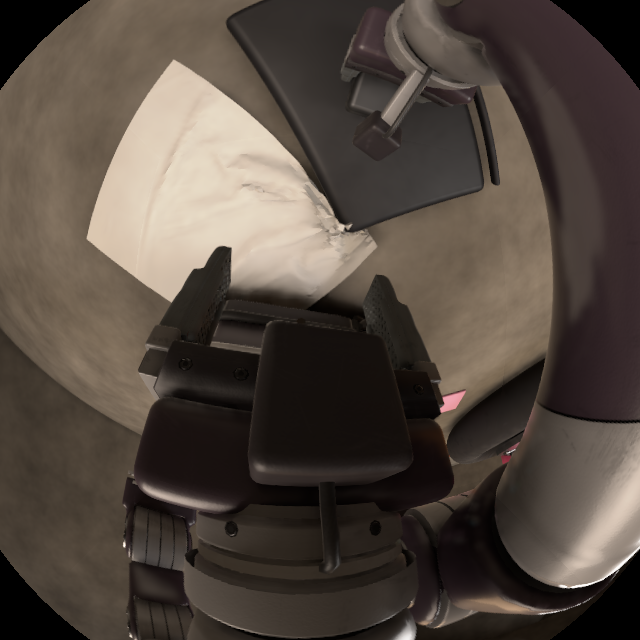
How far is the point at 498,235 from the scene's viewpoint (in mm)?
366

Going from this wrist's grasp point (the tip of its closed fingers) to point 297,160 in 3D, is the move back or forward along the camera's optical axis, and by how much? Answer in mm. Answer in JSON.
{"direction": "forward", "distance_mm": 134}

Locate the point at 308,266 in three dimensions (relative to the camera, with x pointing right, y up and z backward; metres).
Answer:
(-0.020, 0.095, -0.414)

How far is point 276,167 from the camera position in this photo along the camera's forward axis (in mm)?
285

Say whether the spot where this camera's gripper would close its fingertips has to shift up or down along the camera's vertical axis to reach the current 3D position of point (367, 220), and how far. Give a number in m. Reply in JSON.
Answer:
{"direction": "up", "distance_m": 0.118}

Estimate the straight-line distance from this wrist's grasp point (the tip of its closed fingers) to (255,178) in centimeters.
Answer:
23.7

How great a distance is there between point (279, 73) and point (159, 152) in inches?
8.61

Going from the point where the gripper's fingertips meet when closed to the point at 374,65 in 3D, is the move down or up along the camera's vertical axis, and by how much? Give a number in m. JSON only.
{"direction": "up", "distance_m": 0.152}

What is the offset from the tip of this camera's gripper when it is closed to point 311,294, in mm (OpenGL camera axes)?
(-5, 21, -307)

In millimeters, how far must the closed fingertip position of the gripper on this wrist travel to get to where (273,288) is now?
305

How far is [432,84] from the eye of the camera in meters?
0.082

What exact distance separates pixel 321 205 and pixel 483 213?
0.998ft

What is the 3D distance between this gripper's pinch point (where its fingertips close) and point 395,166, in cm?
24.2

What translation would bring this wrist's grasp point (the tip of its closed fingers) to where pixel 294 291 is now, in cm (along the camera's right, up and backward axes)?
(-3.7, 2.7, -30.1)

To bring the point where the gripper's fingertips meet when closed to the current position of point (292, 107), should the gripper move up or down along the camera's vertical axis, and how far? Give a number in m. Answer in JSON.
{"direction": "up", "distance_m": 0.235}

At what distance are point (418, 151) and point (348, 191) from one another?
0.118 m

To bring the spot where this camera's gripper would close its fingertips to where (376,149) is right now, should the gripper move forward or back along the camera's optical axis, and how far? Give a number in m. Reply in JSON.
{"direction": "back", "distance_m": 0.035}

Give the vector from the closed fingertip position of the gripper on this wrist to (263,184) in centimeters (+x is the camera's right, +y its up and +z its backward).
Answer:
(-7.0, 16.8, -14.5)

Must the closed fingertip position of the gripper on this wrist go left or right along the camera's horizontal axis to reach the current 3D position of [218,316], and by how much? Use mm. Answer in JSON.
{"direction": "left", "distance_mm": 45}

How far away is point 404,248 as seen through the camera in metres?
0.396
